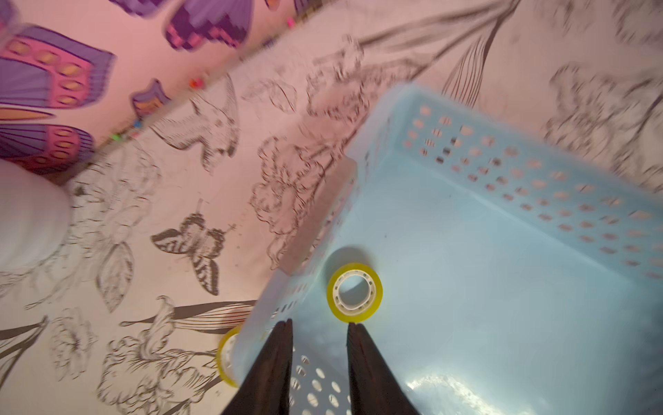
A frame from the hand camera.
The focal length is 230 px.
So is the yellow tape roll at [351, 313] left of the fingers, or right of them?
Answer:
right
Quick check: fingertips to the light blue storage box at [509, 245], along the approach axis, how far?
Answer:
approx. 9.9 cm
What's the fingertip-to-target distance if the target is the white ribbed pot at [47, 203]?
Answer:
approx. 34.7 cm
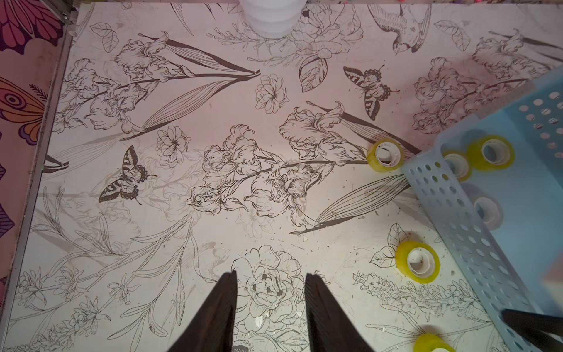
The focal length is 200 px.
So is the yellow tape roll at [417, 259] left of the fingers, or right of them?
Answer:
right
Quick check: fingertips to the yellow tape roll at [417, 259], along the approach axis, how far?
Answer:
approx. 13.4 cm
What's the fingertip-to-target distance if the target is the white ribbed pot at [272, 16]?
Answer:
approx. 32.9 cm
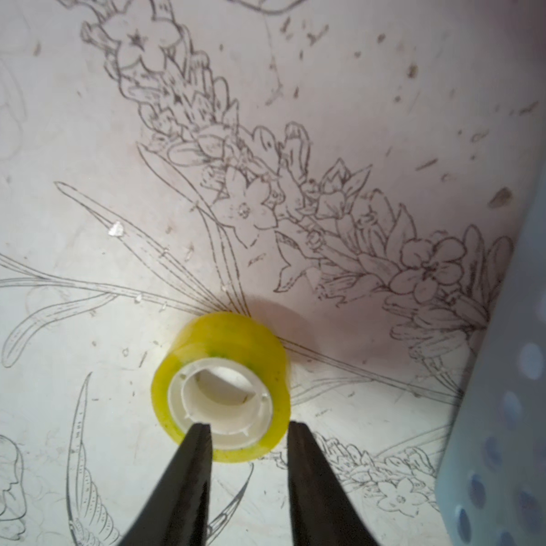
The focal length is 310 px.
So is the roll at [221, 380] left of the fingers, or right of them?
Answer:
left
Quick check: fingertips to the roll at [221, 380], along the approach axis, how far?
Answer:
approx. 2.8 cm
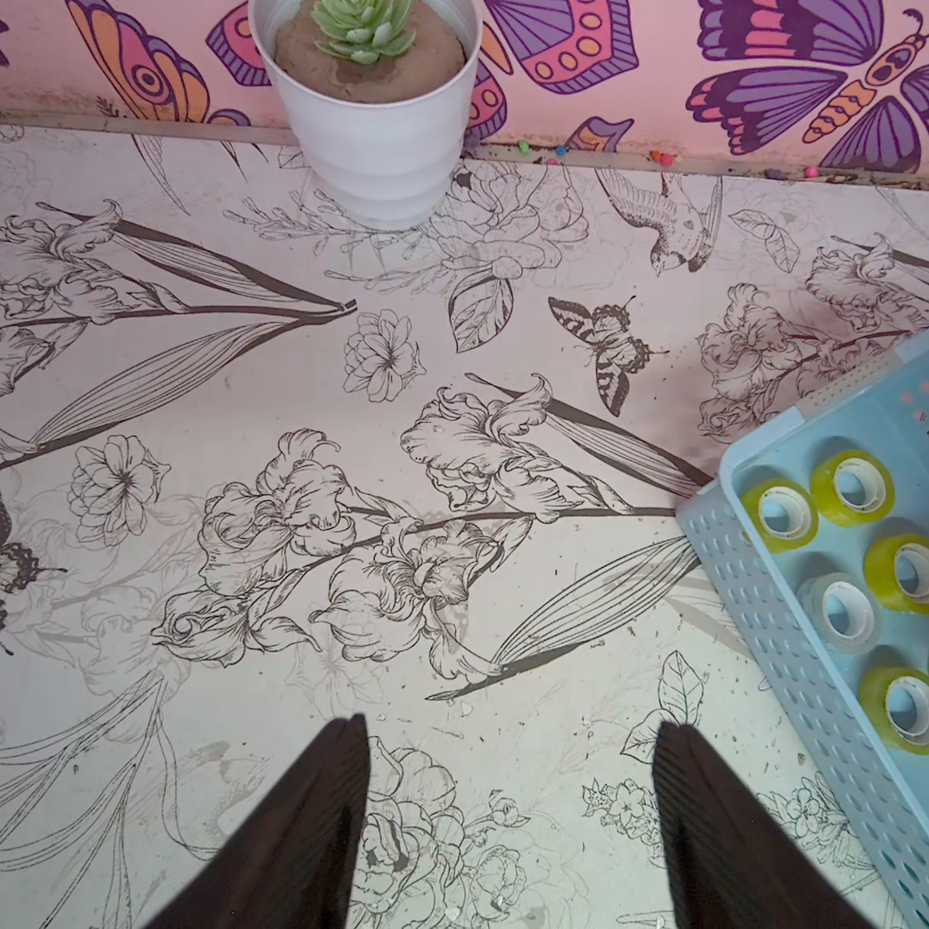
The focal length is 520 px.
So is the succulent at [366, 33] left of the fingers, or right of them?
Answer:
left
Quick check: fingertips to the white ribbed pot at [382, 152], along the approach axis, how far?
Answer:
approx. 28.5 cm
